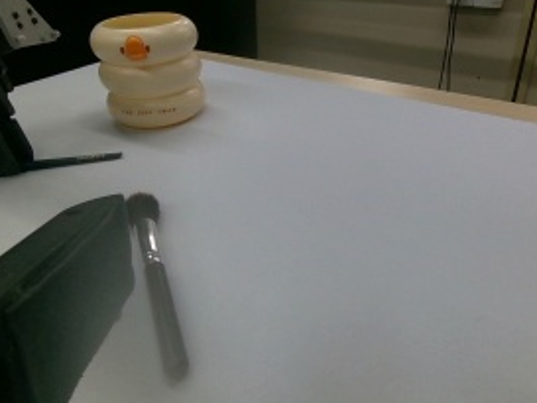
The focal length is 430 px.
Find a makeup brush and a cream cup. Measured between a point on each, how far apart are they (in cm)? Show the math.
Makeup brush: pixel (154, 284), depth ≈ 23.4 cm
Cream cup: pixel (148, 73), depth ≈ 39.9 cm
Gap across the image ≈ 16.9 cm
Depth gap = 39.9 - 23.4 = 16.5 cm
Straight-line distance = √(gap across the image² + depth gap²) = √(16.9² + 16.5²) = 23.6 cm
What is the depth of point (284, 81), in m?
0.54
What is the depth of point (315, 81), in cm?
54.0
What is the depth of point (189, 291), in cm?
24.0
